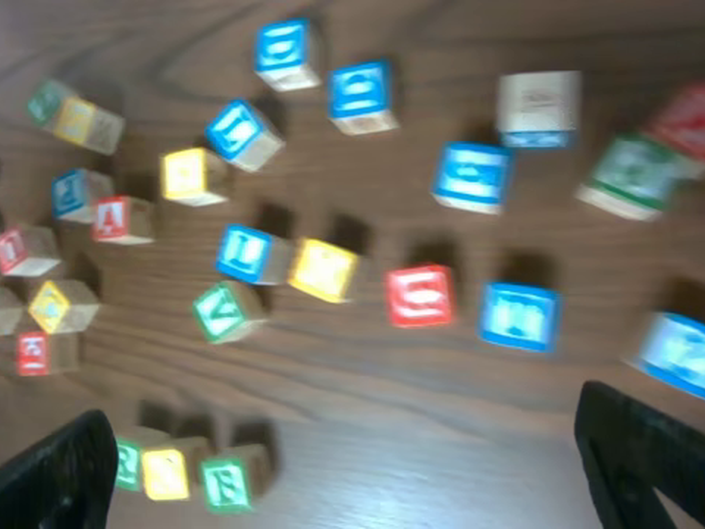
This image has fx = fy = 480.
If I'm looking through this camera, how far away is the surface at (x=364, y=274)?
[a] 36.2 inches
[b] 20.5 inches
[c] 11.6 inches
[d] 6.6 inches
[c]
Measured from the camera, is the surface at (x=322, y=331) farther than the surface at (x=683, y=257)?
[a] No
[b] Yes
[b]
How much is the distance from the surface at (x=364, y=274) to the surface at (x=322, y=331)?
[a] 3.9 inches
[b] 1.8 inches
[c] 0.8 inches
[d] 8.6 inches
[b]
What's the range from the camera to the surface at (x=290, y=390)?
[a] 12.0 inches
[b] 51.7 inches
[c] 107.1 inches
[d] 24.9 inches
[a]
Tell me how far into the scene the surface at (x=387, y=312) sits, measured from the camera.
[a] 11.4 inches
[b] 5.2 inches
[a]
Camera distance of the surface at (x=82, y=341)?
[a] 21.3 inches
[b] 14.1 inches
[b]
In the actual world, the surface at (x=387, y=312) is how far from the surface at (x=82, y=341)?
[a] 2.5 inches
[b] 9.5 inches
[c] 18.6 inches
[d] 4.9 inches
[b]
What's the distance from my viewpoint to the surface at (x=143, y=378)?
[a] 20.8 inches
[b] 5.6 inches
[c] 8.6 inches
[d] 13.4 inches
[d]
